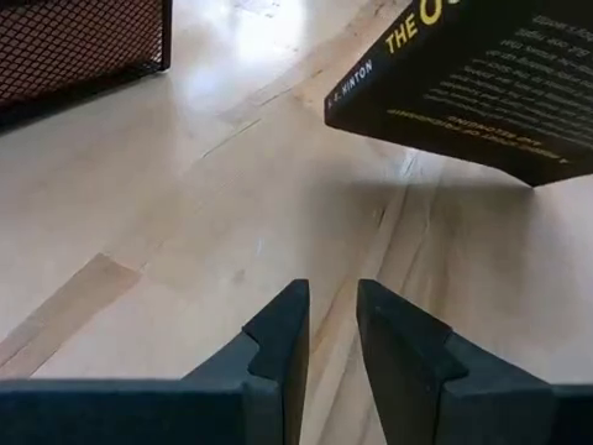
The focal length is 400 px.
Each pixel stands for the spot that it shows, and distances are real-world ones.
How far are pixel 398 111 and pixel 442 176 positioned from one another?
0.237 feet

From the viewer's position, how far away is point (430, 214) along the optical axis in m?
0.206

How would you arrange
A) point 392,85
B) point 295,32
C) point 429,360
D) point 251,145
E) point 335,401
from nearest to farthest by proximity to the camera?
point 429,360 → point 335,401 → point 392,85 → point 251,145 → point 295,32

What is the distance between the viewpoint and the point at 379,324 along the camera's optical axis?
83mm

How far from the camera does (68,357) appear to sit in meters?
0.119

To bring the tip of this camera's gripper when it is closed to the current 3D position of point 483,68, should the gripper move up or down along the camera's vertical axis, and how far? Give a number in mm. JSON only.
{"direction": "up", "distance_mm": 77}

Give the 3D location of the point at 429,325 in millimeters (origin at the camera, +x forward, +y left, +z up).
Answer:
(76, -25, -20)

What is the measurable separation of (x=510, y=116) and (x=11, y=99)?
8.84 inches

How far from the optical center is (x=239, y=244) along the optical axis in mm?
165

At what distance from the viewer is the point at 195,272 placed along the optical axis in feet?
0.493

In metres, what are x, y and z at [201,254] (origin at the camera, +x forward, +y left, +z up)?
(0.157, 0.037, -0.012)

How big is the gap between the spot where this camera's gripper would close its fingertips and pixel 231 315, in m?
0.048

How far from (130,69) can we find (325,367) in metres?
0.196

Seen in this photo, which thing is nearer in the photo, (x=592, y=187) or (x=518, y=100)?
(x=518, y=100)

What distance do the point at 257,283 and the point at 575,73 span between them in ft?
0.464

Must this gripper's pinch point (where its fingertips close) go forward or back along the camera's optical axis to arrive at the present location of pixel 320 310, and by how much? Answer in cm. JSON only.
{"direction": "forward", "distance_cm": 4.1}

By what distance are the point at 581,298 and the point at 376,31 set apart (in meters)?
0.304

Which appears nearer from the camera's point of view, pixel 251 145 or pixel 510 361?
pixel 510 361

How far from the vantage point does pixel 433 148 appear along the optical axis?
20.6 cm

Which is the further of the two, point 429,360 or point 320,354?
point 320,354

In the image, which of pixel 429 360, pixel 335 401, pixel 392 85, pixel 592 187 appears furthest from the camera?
pixel 592 187

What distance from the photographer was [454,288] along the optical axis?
17.3cm

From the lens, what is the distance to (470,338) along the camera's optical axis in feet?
0.512

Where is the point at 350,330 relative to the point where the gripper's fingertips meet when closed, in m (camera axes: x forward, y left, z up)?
(0.038, -0.009, -0.020)

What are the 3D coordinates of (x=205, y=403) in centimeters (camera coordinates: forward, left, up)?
(3.5, 0.8, -1.6)

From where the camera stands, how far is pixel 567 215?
233 mm

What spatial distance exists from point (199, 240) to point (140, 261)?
24mm
